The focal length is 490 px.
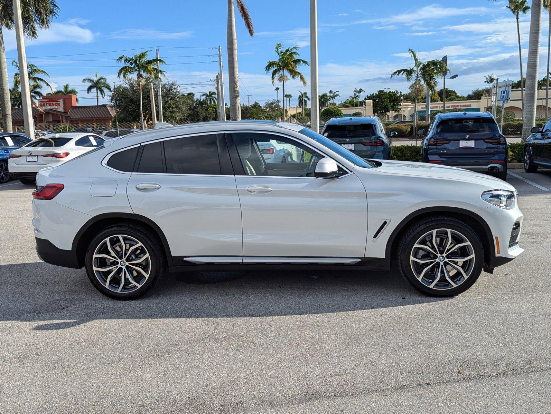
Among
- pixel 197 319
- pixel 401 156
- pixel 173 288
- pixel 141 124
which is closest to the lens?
pixel 197 319

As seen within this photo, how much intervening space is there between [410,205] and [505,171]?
23.7 feet

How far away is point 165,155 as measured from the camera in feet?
15.9

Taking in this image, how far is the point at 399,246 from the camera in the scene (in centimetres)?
466

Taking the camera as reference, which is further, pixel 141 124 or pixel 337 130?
pixel 141 124

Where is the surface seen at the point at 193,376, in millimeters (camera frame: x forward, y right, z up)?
(3402, -563, -1168)

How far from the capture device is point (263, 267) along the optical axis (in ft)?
15.7

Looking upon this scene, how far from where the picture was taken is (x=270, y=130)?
4.81 metres

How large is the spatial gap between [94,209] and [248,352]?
6.99 ft

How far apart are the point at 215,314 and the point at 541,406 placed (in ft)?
8.75

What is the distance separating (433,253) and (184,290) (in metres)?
2.54

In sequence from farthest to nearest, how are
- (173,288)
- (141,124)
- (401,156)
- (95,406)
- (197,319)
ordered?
1. (141,124)
2. (401,156)
3. (173,288)
4. (197,319)
5. (95,406)

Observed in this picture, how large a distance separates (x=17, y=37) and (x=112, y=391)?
19710mm

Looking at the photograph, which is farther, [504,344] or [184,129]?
[184,129]

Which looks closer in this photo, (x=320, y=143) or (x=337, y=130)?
(x=320, y=143)

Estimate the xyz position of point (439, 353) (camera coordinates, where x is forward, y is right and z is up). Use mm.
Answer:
(3598, 1192, -1069)

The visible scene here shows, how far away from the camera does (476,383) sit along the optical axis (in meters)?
3.19

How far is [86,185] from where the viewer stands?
4.81m

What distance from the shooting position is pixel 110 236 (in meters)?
4.77

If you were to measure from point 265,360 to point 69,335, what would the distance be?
1748 millimetres

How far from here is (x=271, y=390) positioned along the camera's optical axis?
3191 mm

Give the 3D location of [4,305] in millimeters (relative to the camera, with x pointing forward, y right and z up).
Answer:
(4863, -2666, -971)

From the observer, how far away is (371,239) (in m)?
4.60
